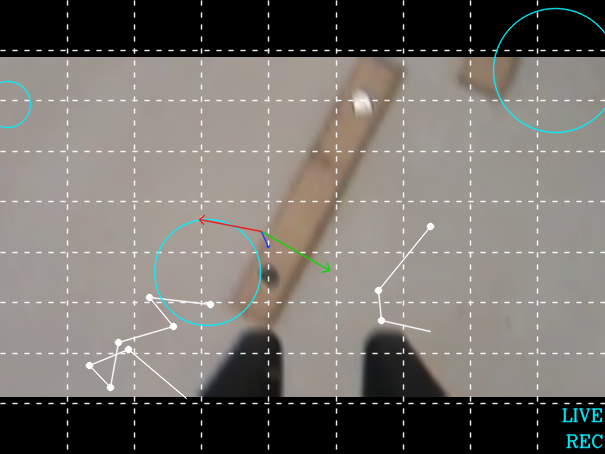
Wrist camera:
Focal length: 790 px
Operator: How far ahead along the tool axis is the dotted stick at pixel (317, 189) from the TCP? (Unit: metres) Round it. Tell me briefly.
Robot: Around 0.19 meters forward.
